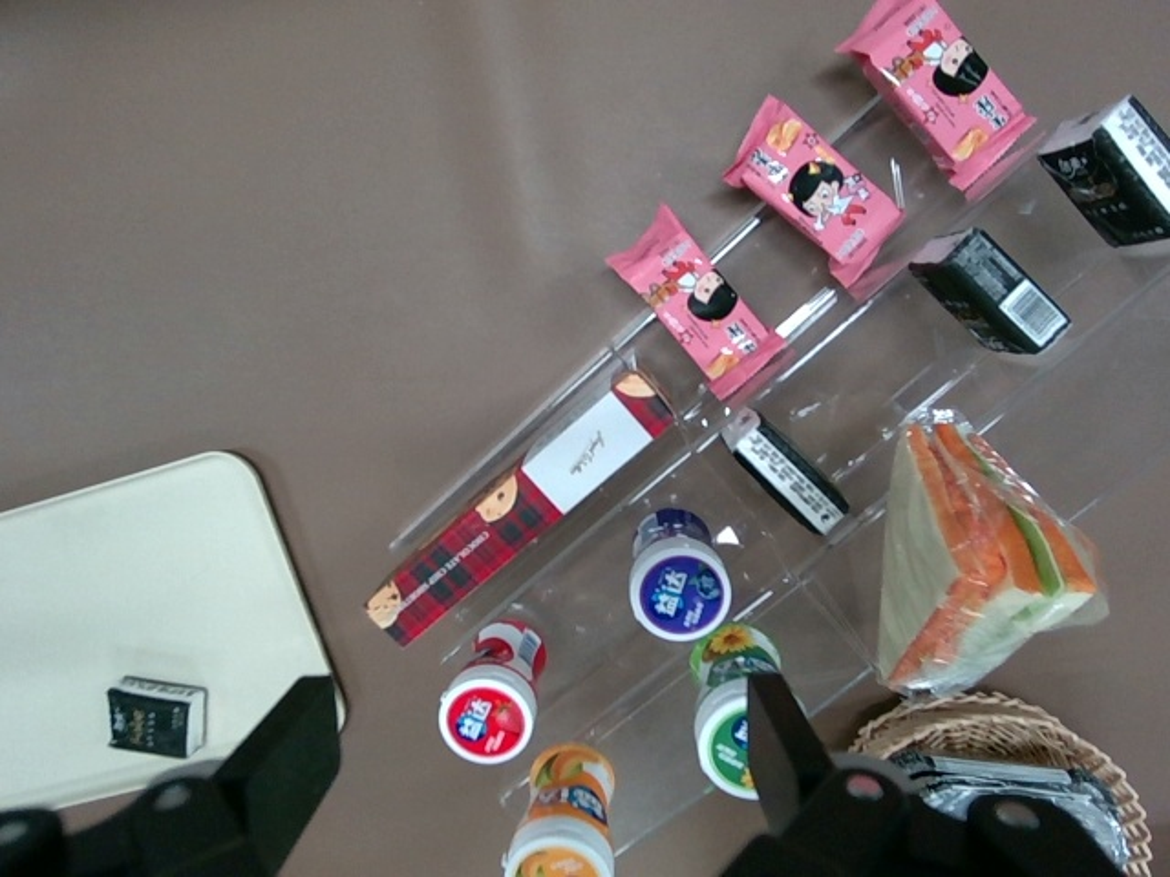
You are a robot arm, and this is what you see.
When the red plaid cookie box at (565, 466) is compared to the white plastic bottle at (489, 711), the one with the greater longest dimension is the red plaid cookie box.
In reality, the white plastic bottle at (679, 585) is 0.051 m wide.
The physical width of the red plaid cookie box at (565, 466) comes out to 0.044 m.
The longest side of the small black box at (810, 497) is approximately 0.082 m.
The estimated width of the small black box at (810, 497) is 0.027 m.
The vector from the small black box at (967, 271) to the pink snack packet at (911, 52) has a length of 0.157 m.
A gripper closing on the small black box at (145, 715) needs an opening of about 0.074 m.
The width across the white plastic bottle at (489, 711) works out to 0.048 m.
